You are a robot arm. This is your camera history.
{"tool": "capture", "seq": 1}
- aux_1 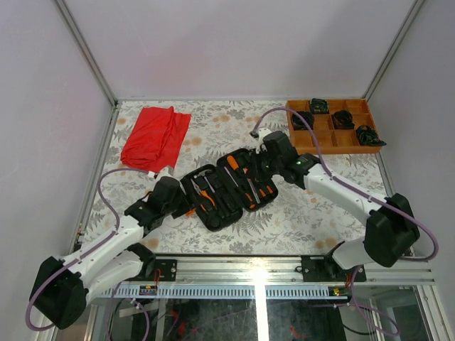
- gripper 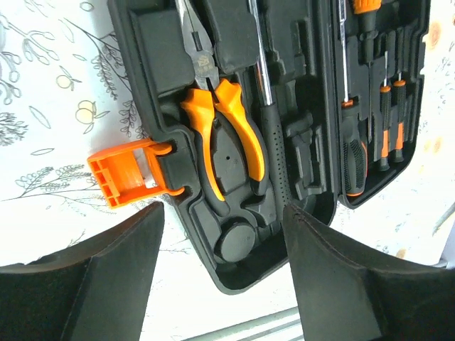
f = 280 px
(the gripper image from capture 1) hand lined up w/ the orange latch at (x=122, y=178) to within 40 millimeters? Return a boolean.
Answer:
false
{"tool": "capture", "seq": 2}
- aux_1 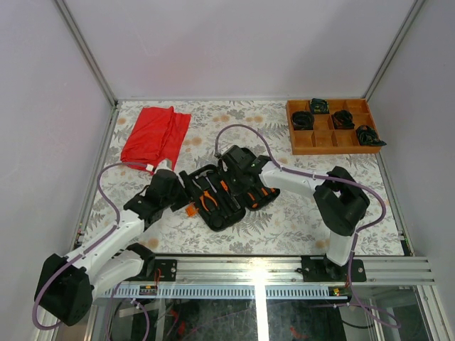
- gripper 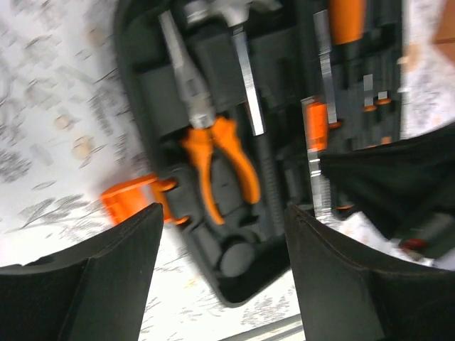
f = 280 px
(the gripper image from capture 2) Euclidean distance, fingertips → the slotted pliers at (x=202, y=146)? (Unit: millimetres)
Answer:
60
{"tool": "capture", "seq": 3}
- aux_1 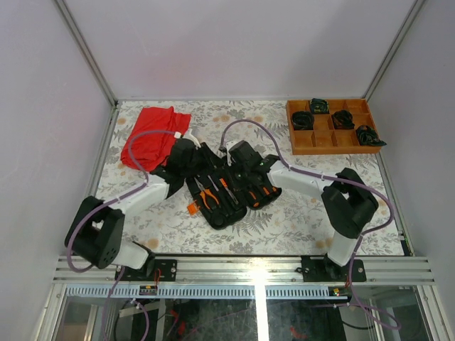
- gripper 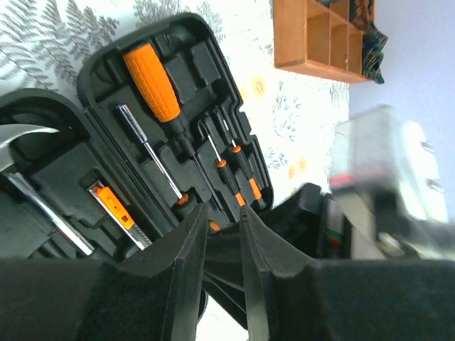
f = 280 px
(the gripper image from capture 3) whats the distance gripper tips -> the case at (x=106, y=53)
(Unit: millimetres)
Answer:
137
